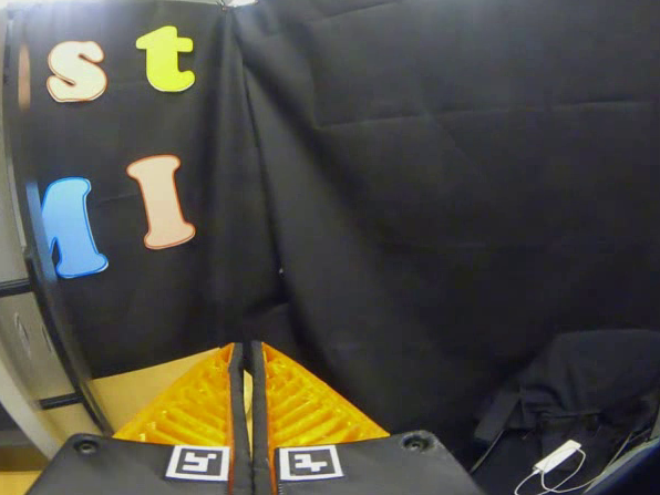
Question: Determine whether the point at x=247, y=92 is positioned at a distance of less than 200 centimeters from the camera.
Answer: Yes

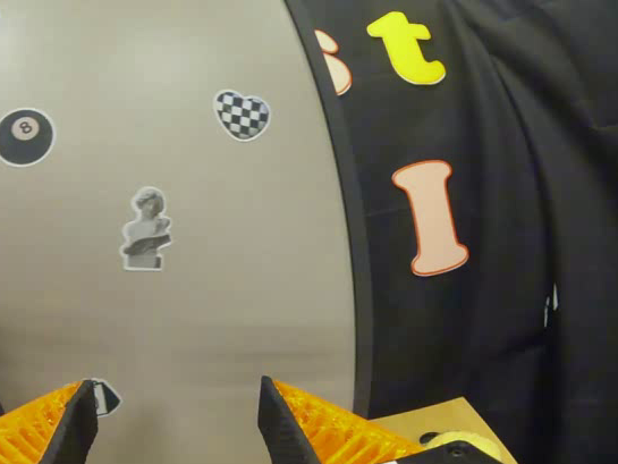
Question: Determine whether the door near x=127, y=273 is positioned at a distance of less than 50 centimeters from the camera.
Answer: Yes

